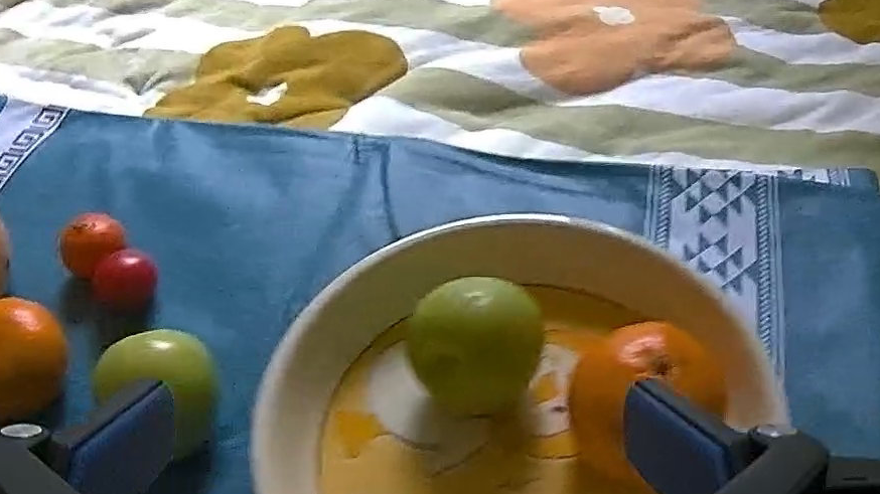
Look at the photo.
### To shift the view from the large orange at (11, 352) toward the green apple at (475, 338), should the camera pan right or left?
right

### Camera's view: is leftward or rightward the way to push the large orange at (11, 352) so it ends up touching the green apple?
rightward

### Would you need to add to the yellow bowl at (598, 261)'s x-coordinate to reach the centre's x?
no

